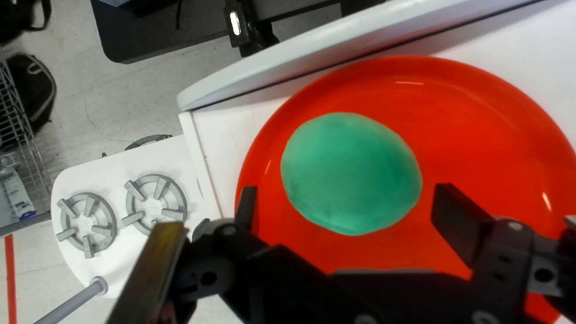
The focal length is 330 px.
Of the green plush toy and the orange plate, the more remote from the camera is the orange plate.
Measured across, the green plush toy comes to 7 cm.
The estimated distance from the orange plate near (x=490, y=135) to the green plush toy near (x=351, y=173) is 9 cm.
